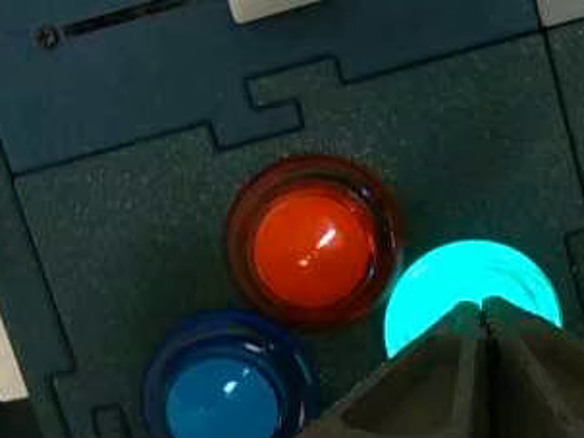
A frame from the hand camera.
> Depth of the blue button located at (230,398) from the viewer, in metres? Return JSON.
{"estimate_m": 0.147}
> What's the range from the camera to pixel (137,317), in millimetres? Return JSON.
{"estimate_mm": 157}
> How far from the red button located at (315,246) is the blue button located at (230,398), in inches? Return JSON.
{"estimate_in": 1.2}
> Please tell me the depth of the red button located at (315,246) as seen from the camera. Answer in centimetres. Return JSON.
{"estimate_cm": 14.2}
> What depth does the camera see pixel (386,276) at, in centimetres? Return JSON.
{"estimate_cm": 14.7}
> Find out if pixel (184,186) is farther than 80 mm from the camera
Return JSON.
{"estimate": true}
